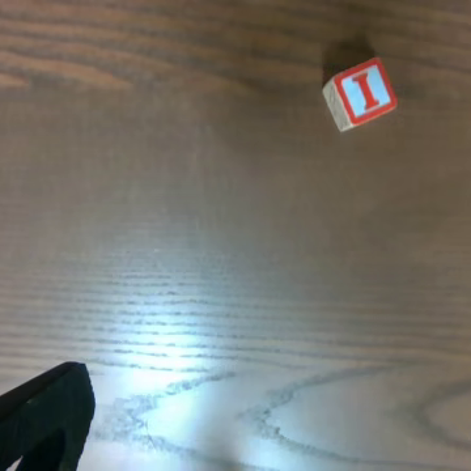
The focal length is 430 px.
camera to the block at <360, 96> distance pls
Use metres. A rough figure will do.
0.24
The block at <360, 96>, left or right of the fingertips, and how much? Use metres. A rough figure will do. Use signs: + is left.
-0.04
